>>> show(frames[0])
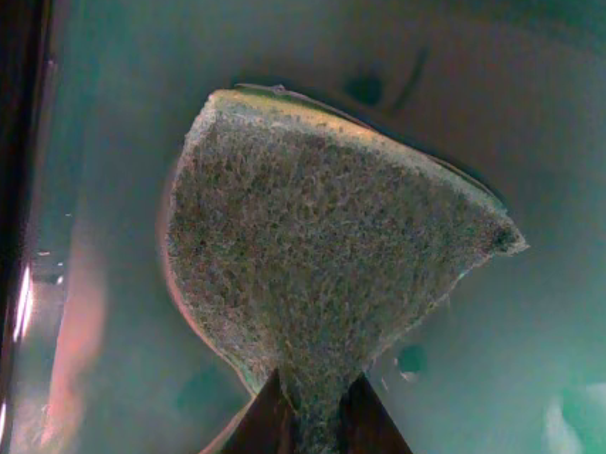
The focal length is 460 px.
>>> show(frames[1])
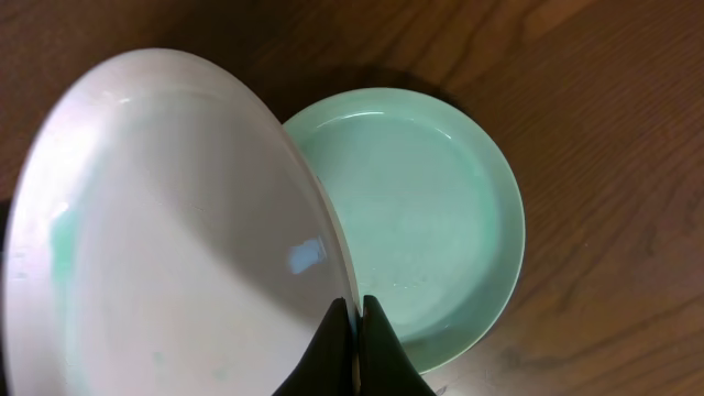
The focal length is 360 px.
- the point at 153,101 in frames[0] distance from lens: 9.8 cm
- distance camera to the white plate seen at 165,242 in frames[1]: 15.2 cm
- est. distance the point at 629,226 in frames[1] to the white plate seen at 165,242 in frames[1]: 30.3 cm
